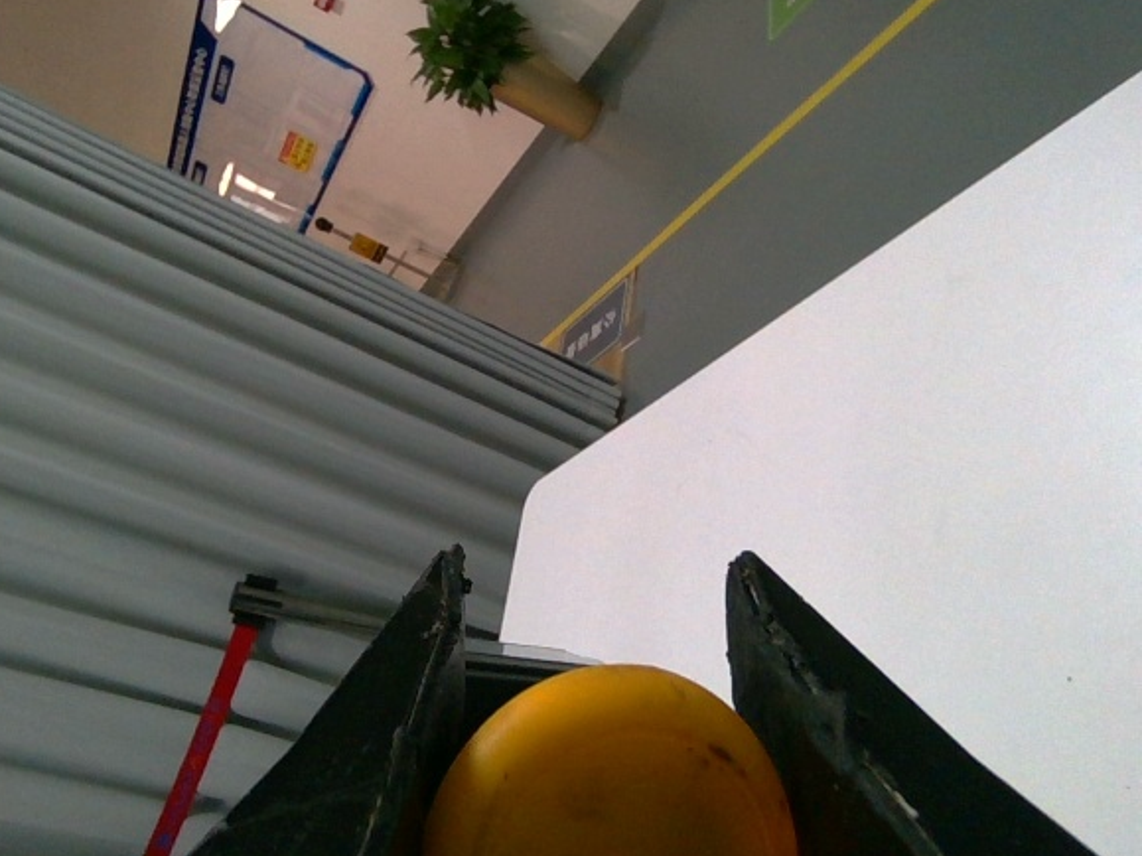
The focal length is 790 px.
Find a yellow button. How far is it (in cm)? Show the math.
Location: (610, 770)
Edges: (452, 765), (772, 765)
Size in the image = 772 - 452 = 320 px
Real size ~ 3.1 cm
Distance from the camera = focal length * real size / size in the image = 790 * 3.1 / 320 = 7.7 cm
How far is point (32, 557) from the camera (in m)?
1.499
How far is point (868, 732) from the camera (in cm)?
6.8
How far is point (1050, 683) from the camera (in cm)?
31.5
